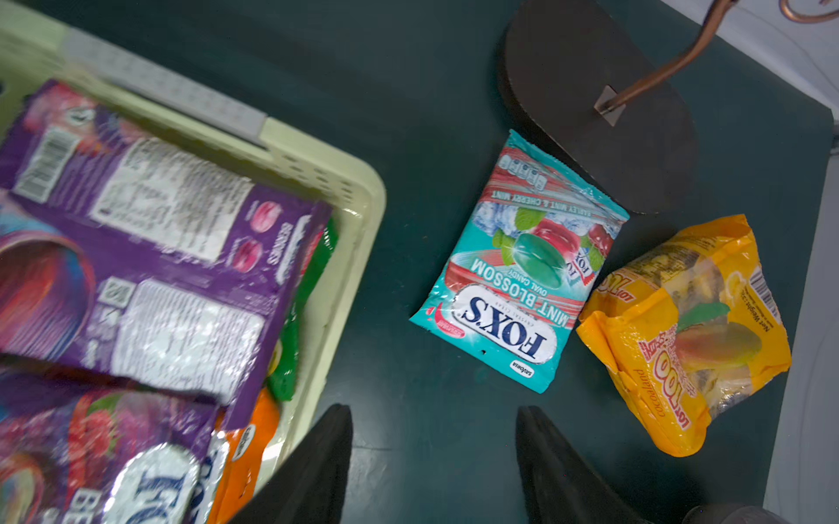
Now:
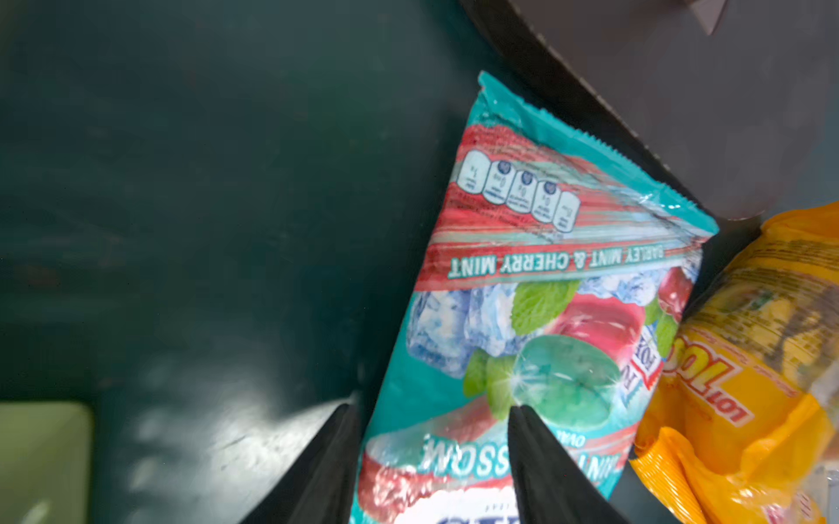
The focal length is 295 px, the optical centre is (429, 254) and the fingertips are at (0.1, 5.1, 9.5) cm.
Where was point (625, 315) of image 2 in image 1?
[568, 236]
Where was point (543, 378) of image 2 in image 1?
[527, 253]
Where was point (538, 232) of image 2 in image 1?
[528, 188]
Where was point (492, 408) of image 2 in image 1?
[503, 257]
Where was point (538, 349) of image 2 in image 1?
[525, 238]
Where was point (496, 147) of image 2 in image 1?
[514, 154]
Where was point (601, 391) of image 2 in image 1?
[555, 269]
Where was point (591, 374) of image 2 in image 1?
[550, 258]
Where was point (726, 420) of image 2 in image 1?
[622, 300]
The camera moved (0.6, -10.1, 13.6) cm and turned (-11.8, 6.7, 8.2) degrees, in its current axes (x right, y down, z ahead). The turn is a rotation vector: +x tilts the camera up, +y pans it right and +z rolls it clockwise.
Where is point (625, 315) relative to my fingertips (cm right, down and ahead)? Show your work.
In image 1: (568, 236)
Lens distortion: small
Corrected for the turn = (568, 236) rotated by (11.8, -6.7, -8.2) degrees = (524, 158)
Disparity in y = 158 - 315 = -157 px
Pixels from centre = 158 - 254 = -96 px
Depth = (focal length * move down - pixels from centre * move ahead) / disparity = (295 * (-10.1) - (-96) * 13.6) / (-157) = (-2979.5 - (-1305.6)) / (-157) = -1673.9 / (-157) = 10.7 cm
Right of the camera = (x - centre x) * depth / focal length = (625 - 429) * 10.7 / 295 = 7.1 cm
Down from the camera = (y - centre y) * depth / focal length = (315 - 254) * 10.7 / 295 = 2.2 cm
From the fingertips = (right, down, depth) - fingertips = (7.1, 2.2, 10.7) - (0.1, 5.1, 9.5) = (7.0, -2.9, 1.2) cm
If I closed now, would that point be between the fingertips? no
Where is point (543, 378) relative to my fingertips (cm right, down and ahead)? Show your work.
In image 1: (527, 253)
Lens distortion: small
Corrected for the turn = (527, 253) rotated by (11.8, -6.7, -8.2) degrees = (487, 181)
Disparity in y = 181 - 378 = -197 px
Pixels from centre = 181 - 254 = -73 px
Depth = (focal length * move down - pixels from centre * move ahead) / disparity = (295 * (-10.1) - (-73) * 13.6) / (-197) = (-2979.5 - (-992.8)) / (-197) = -1986.7 / (-197) = 10.1 cm
Right of the camera ≈ 3.9 cm
Down from the camera ≈ 4.0 cm
From the fingertips = (right, down, depth) - fingertips = (3.9, 4.0, 10.1) - (0.1, 5.1, 9.5) = (3.8, -1.1, 0.6) cm
If I closed now, would that point be between the fingertips? maybe
